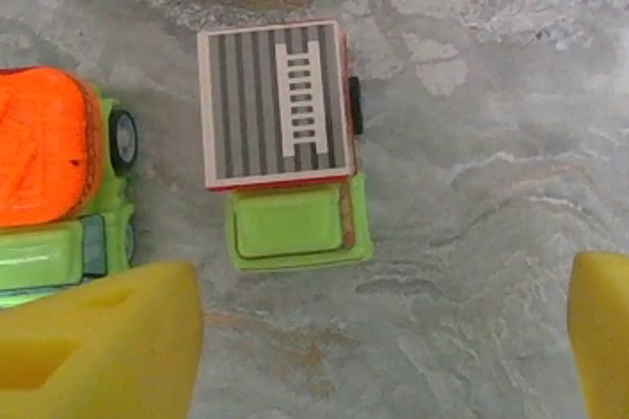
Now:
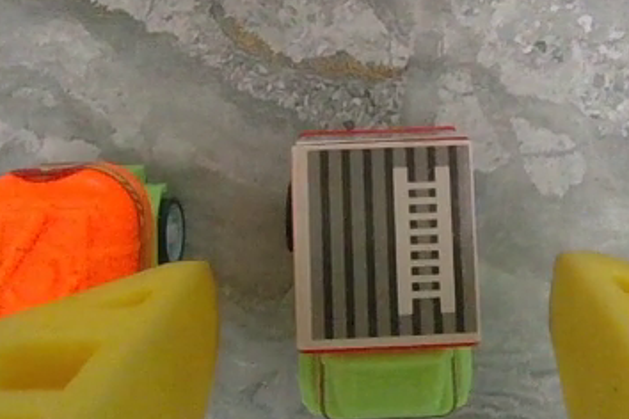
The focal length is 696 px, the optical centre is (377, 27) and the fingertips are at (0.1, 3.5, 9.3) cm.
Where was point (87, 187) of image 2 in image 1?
[42, 78]
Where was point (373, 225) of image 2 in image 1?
[261, 89]
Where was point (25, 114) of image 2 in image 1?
[5, 55]
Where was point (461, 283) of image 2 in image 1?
[331, 129]
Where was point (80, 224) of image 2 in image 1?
[37, 104]
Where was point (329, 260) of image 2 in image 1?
[227, 118]
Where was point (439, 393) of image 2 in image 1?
[326, 225]
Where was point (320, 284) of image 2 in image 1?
[221, 137]
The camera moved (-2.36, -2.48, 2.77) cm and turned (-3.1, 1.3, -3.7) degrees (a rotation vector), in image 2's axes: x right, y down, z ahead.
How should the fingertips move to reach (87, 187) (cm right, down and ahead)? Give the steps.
In image 1: (42, 78)
Lens distortion: small
With the camera's turn undone = (42, 78) rotated by (3.1, -1.3, 3.7) degrees = (22, 18)
Parallax in y = 18 − 187 = -169 px
Pixels from centre = 18 − 27 = -9 px
Depth = (focal length × move down − pixels from centre × move ahead) / parallax = (696 × (-2.48) − (-9) × 2.77) / (-169) = (-1726.08 − (-24.93)) / (-169) = -1701.15 / (-169) = 10.1 cm
Right of the camera = (x − centre x) × depth / focal length = (87 − 377) × 10.1 / 696 = -4.2 cm
Down from the camera = (y − centre y) × depth / focal length = (187 − 27) × 10.1 / 696 = 2.3 cm
Offset = (right, down, depth) − fingertips = (-4.2, 2.3, 10.1) − (0.1, 3.5, 9.3) = (-4.3, -1.2, 0.8) cm
Would the fingertips close on that exact spot? maybe
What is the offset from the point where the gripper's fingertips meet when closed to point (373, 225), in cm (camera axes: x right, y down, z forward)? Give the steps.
In image 1: (261, 89)
Lens distortion: small
With the camera's turn undone = (261, 89) rotated by (3.1, -1.3, 3.7) degrees = (243, 43)
Parallax in y = 43 − 225 = -182 px
Pixels from centre = 43 − 27 = 16 px
Depth = (focal length × move down − pixels from centre × move ahead) / parallax = (696 × (-2.48) − 16 × 2.77) / (-182) = (-1726.08 − 44.32) / (-182) = -1770.4 / (-182) = 9.7 cm
Right of the camera = (x − centre x) × depth / focal length = (373 − 377) × 9.7 / 696 = -0.1 cm
Down from the camera = (y − centre y) × depth / focal length = (225 − 27) × 9.7 / 696 = 2.8 cm
Offset = (right, down, depth) − fingertips = (-0.1, 2.8, 9.7) − (0.1, 3.5, 9.3) = (-0.2, -0.7, 0.4) cm
Would the fingertips close on that exact spot? maybe
